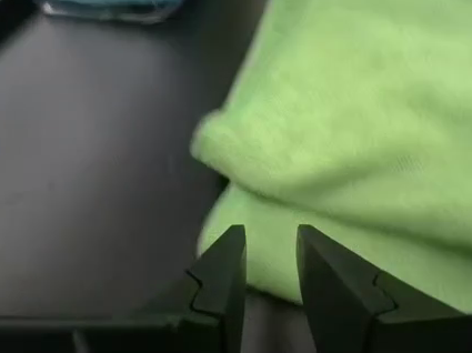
hand move to the green towel near column 410, row 140: Right by 0.062 m, up by 0.019 m and forward by 0.053 m
